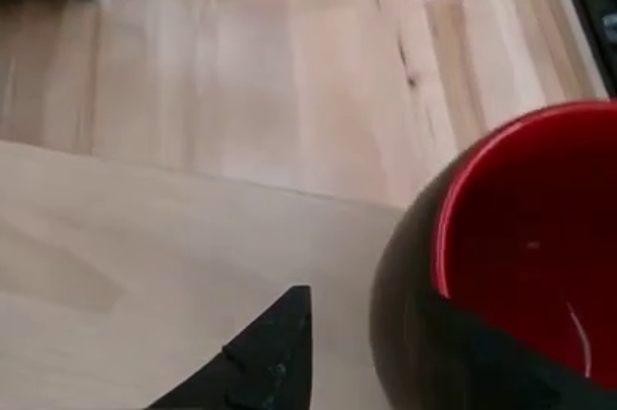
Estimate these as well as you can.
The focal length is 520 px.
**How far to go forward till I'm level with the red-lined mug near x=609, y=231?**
roughly 4.4 centimetres

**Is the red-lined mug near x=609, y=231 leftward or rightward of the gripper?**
right

